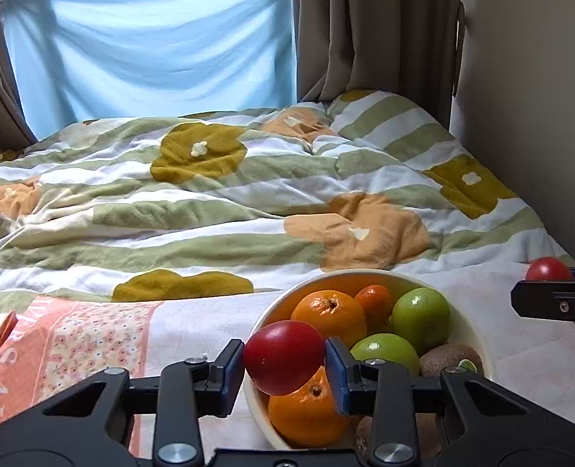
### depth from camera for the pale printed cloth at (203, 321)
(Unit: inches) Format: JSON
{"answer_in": 13.1}

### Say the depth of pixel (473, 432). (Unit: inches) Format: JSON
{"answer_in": 2.4}

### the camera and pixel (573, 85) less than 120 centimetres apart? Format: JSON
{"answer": true}

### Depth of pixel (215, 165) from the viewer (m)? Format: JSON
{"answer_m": 0.860}

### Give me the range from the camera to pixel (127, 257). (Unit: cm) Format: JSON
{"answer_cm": 68.5}

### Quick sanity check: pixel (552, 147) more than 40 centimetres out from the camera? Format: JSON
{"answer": true}

